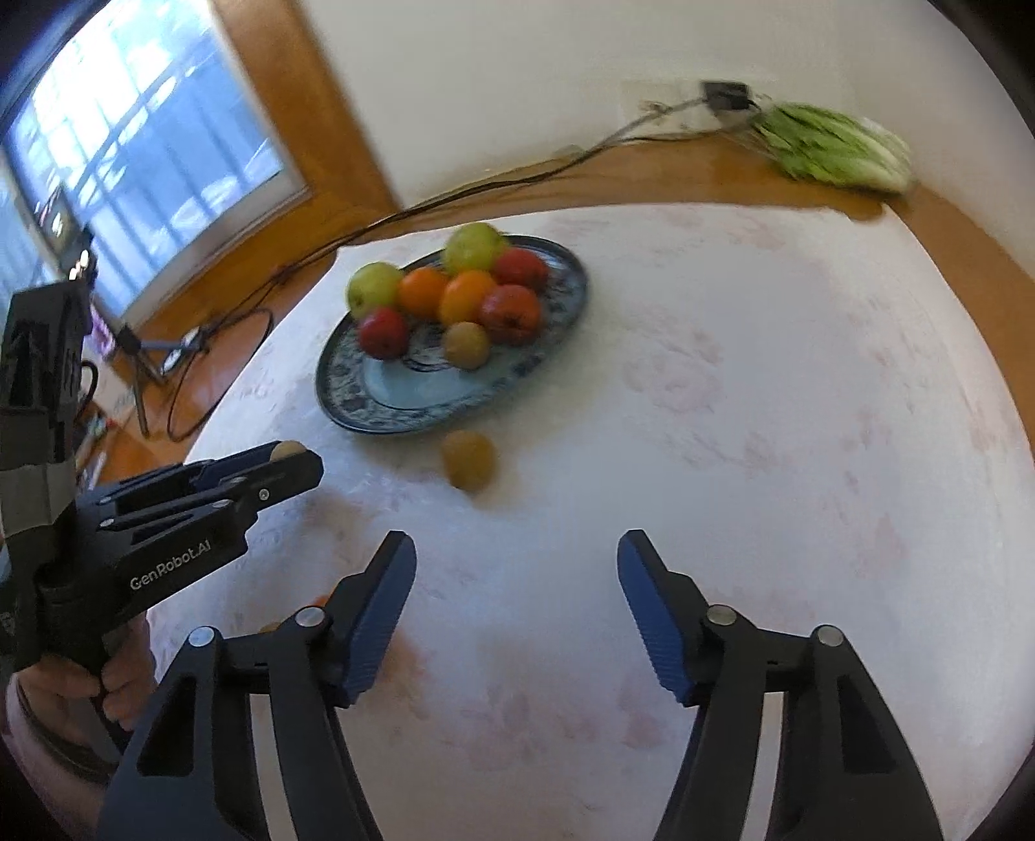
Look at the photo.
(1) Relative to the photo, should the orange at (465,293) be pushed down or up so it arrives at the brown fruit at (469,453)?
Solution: down
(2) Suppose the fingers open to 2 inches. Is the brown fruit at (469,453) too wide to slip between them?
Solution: nope
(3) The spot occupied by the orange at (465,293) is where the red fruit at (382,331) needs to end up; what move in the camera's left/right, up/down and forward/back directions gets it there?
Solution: 1.9 inches to the right, then 0.7 inches up, then 0.3 inches back
